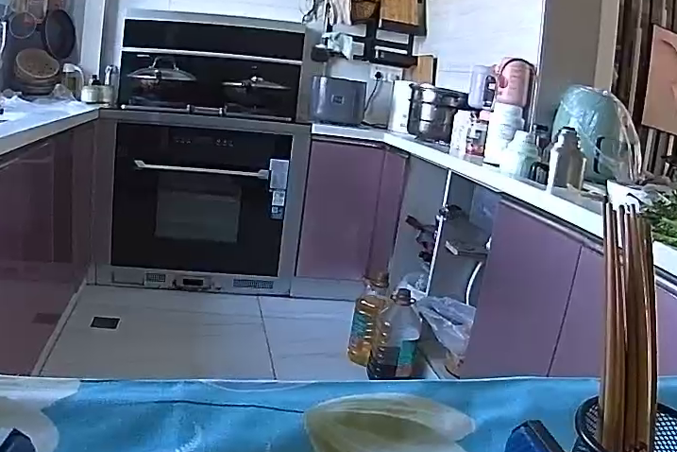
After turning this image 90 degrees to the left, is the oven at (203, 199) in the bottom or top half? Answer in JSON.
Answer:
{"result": "bottom"}
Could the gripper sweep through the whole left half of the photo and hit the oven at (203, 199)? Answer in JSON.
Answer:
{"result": "yes"}
